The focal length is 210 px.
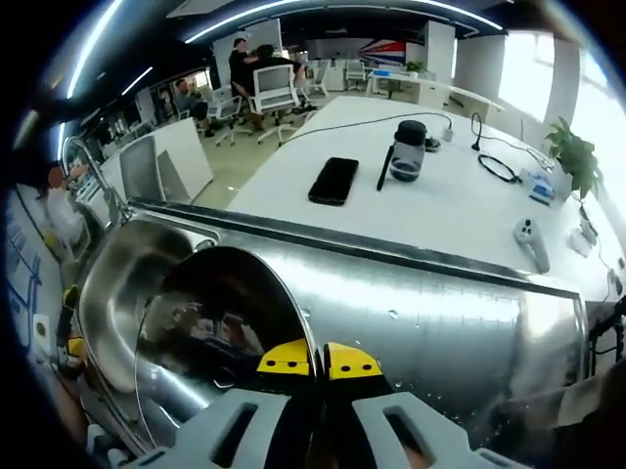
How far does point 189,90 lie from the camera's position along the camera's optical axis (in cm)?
238.7

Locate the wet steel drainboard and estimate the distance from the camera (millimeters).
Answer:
[460,313], 194 millimeters

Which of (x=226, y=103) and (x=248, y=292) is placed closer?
(x=248, y=292)

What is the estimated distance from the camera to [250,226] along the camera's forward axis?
0.293 meters

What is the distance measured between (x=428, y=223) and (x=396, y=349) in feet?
0.806

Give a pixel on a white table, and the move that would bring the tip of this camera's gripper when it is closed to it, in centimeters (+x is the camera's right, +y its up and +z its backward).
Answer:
(440, 210), offset (22.1, 11.5, -23.6)

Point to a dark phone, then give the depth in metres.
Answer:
[334, 180], 0.424 metres

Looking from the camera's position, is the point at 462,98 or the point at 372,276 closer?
the point at 372,276

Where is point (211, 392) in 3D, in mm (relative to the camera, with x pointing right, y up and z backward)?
(-98, -133, -124)

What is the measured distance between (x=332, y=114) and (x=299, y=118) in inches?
99.19

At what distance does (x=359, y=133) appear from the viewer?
0.599 m

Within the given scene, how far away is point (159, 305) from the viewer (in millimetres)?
147

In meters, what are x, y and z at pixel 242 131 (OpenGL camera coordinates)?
(-1.261, 1.689, -2.703)

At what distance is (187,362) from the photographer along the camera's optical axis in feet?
0.445

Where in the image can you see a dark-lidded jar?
(406, 149)

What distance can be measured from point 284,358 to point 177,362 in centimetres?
14.2

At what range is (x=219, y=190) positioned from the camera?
1807mm

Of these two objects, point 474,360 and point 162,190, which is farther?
point 162,190

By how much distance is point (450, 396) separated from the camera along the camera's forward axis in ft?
0.447

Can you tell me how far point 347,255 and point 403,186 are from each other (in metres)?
0.252

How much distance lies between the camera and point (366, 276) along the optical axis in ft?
0.782
